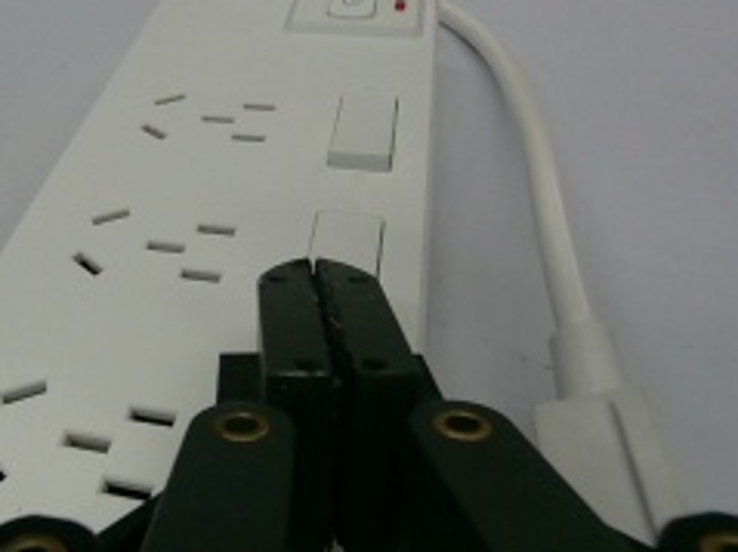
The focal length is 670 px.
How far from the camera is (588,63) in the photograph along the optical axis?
0.229 meters

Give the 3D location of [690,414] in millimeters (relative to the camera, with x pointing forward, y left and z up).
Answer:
(142, -61, -27)

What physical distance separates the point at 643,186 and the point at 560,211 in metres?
0.057

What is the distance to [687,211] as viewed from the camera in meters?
0.183

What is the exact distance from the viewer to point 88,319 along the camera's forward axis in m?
0.116

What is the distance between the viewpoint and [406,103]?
0.166 metres

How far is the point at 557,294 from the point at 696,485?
42 millimetres

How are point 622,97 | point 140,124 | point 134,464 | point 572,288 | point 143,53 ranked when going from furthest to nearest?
1. point 622,97
2. point 143,53
3. point 140,124
4. point 572,288
5. point 134,464

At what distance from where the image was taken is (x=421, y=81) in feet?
0.565

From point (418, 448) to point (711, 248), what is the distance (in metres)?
0.132

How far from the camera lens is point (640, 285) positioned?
0.541 feet

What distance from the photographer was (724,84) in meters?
0.223

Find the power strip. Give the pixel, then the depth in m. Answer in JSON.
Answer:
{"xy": [220, 242], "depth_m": 0.131}

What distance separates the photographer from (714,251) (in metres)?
0.174

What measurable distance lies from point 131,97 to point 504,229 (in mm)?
100

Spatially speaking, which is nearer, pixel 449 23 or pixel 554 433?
pixel 554 433

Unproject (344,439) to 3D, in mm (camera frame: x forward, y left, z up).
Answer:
(78, 3, -19)

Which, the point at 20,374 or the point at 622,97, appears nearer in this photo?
the point at 20,374
